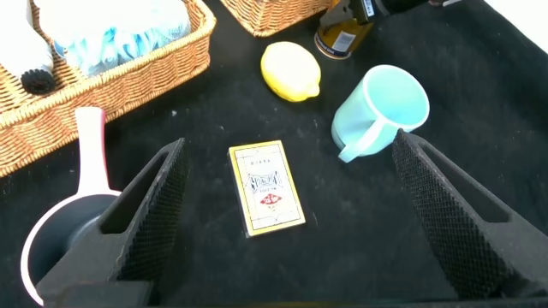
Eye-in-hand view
Input: Work out how far the point at (387,151) is from the camera's viewpoint. Report lengths in cm.
Output: about 37.5 cm
Input: checking depth order, the point at (339,273) or the point at (395,189) nearer the camera?
Output: the point at (339,273)
Input: how far away is the point at (331,186) from the camera in this shot
Report lengths in cm.
Output: about 33.2 cm
Input: how far away is the point at (134,22) from the camera in this shot
Report lengths in cm.
Output: about 25.1 cm
Input: Using depth, how far is the point at (387,151) from the point at (418,228)? Report lengths in cm.
Output: about 10.4 cm
